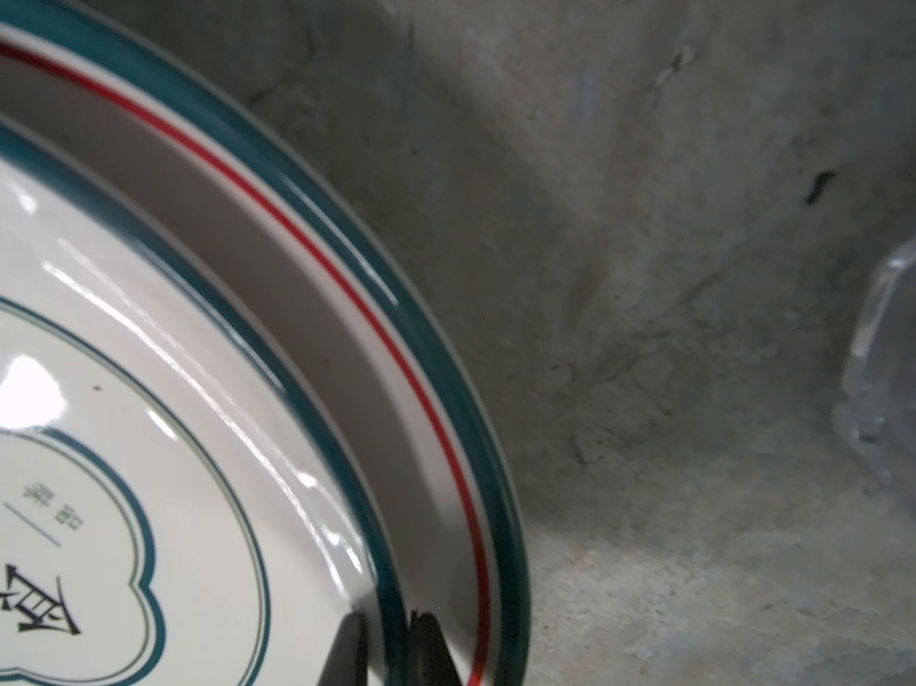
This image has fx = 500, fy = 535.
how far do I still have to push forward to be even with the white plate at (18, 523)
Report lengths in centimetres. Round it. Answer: 2
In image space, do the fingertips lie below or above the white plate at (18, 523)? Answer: below
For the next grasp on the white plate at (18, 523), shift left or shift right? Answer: left
